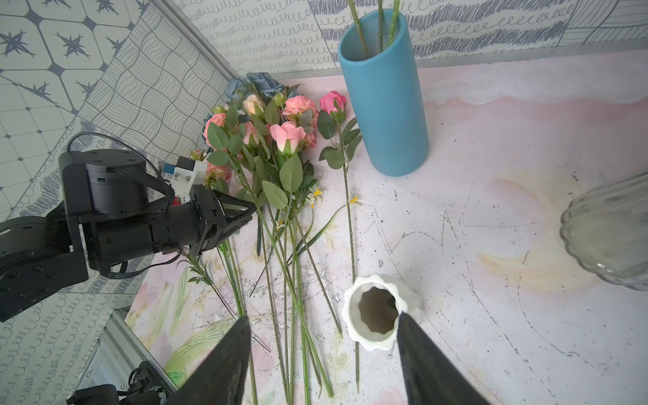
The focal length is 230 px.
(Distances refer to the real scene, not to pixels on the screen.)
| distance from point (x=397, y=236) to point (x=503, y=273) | 13.7cm |
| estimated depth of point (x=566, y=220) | 26.6cm |
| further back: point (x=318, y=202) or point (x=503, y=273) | Point (x=318, y=202) |
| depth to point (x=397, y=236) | 36.2cm |
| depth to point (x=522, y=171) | 31.8cm |
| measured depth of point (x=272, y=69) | 67.4cm |
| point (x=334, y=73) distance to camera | 56.9cm |
